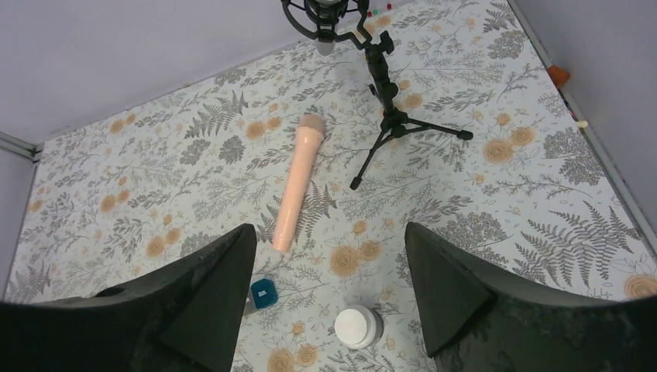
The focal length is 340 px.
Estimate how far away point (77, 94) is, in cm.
75.4
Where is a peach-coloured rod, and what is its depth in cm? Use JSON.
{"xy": [311, 124], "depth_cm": 56.6}
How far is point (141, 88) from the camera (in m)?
0.766
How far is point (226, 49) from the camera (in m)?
0.710
